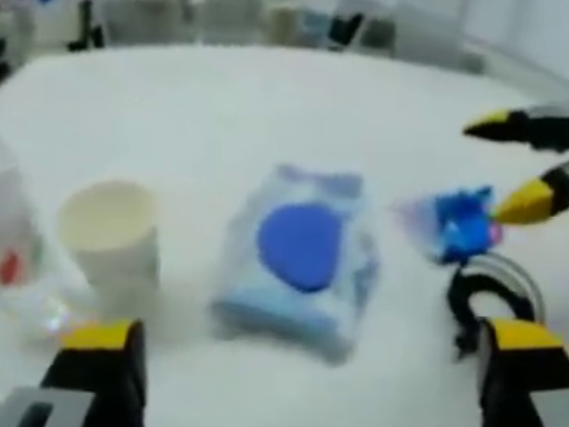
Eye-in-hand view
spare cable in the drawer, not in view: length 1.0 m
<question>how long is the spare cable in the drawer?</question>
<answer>The spare cable is 1.0 m long.</answer>
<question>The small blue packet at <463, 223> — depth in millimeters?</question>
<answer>349mm</answer>
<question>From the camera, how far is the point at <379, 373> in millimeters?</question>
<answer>216mm</answer>
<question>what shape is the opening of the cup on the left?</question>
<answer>The cup's opening is round.</answer>
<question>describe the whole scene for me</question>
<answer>A white table fills most of the view, with a pale cup and something clear and shiny on the left, a light blue pack in the middle, and a small bright blue item and a black ring-like object on the right. Black gripper fingers with yellow tips show at the bottom corners, and another pair reaches in from the right. The background past the table is blurred clutter.</answer>
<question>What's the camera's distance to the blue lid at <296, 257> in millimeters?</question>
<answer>282mm</answer>
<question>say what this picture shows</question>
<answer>A blurry wrist-camera view of a white table with a cup, a light blue pack, a small shiny blue item and a black curved object, with yellow-tipped gripper fingers at the edges.</answer>
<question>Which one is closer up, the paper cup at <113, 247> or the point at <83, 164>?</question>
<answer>the paper cup at <113, 247></answer>
